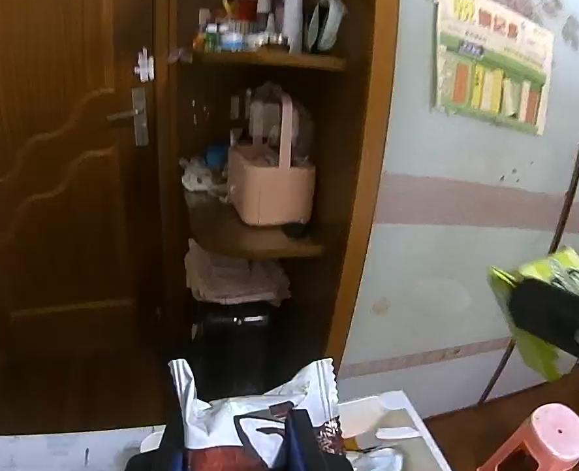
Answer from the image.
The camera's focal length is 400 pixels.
How far away from the viewer does the small white table at x=38, y=466 sit?
a) 36.9 centimetres
b) 52.3 centimetres

a)

Please tell me the depth of the surface at x=326, y=11 as seen from the camera.
a) 137.0 centimetres
b) 74.6 centimetres
c) 40.7 centimetres
d) 22.1 centimetres

b)

How much deeper does the surface at x=192, y=83 sit in the image than the surface at x=401, y=114?
a) 9.4 centimetres
b) 15.5 centimetres
c) 42.1 centimetres
d) 25.6 centimetres

c)

Camera-to-surface at x=407, y=201 range?
a) 165.5 centimetres
b) 317.1 centimetres
c) 86.4 centimetres

c)

Quick one: depth of the surface at x=85, y=385?
a) 510.8 centimetres
b) 253.0 centimetres
c) 125.3 centimetres

c)

What is the depth value of the surface at x=81, y=301?
a) 413.2 centimetres
b) 138.7 centimetres
c) 80.4 centimetres
d) 239.4 centimetres

b)

Let me know the depth of the surface at x=89, y=228.
a) 128.8 centimetres
b) 251.7 centimetres

a)

The surface at x=326, y=11 is how far from the small white table at x=38, y=466?
a) 607.4 centimetres
b) 325.3 centimetres
c) 93.4 centimetres
d) 174.3 centimetres

c)

